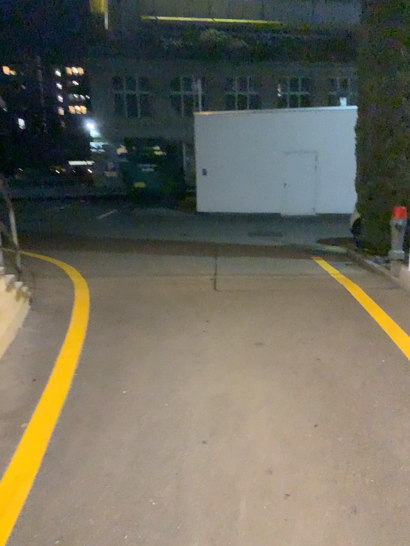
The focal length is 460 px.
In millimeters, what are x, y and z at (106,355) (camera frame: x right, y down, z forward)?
(-769, 641, 3572)

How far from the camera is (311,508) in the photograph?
6.45ft

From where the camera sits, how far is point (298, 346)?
12.0 feet

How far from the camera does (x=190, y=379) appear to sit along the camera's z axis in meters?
3.16

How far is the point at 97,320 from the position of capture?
14.3 ft

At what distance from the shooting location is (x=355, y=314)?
14.4ft

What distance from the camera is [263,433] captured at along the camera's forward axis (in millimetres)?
2510

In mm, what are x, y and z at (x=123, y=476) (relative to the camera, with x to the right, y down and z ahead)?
(-387, 966, 2188)

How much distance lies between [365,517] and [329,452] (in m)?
0.43

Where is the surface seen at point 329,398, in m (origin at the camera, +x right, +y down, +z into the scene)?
(0.77, 0.78, 2.85)

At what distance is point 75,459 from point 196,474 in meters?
0.62

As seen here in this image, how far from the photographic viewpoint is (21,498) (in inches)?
80.7

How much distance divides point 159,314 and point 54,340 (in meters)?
1.08

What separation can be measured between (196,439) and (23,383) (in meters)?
1.37

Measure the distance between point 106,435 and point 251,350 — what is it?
1.45 m

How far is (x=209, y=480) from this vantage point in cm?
215

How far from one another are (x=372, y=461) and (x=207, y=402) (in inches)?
39.4

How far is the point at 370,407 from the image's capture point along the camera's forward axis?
2743 mm
